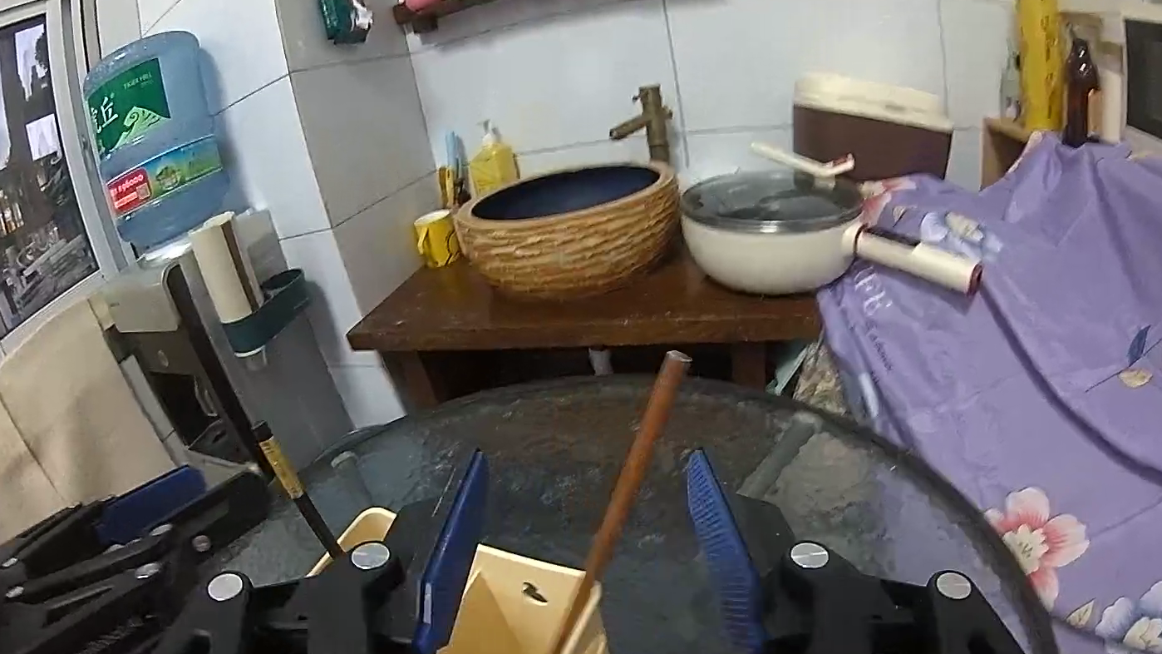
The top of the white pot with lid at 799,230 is 0.15 m above the tabletop.
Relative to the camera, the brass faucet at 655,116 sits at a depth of 0.92 m.
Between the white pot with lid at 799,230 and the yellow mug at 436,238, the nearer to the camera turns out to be the white pot with lid.
